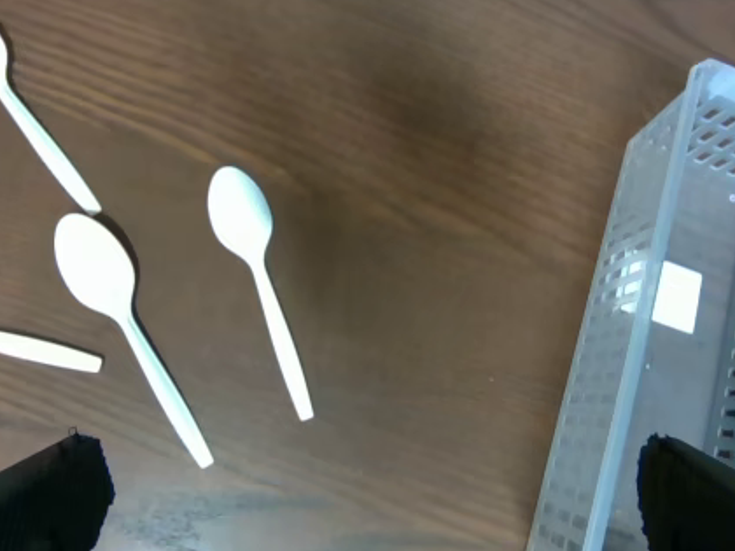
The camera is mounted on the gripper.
Say the depth of point (511, 18). [centimeters]
Answer: 42.6 cm
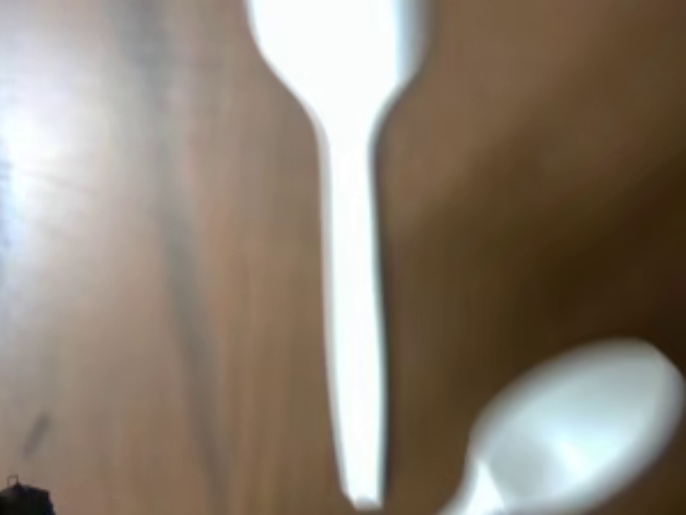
Say the depth of point (356, 502). [centimeters]
Answer: 21.2 cm
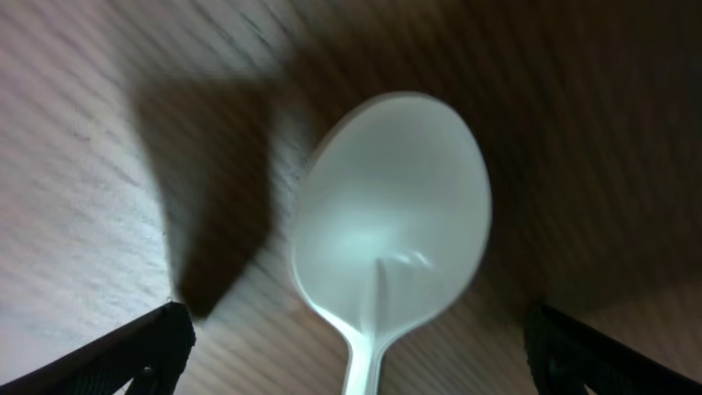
Say the depth of point (240, 252). [centimeters]
Answer: 8.6 cm
